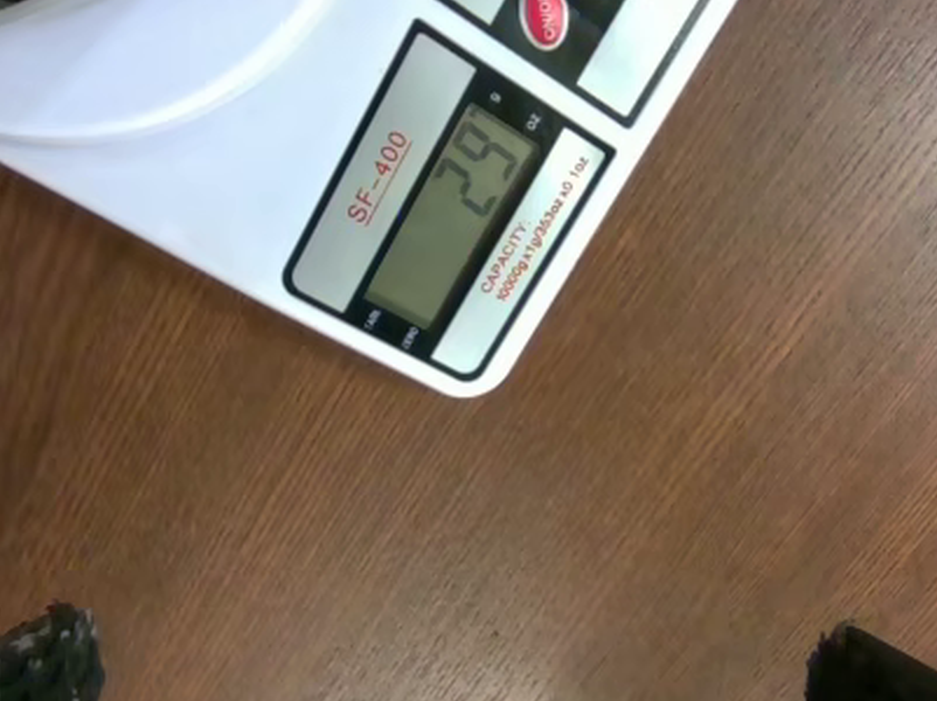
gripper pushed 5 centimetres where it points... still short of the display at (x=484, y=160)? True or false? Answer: True
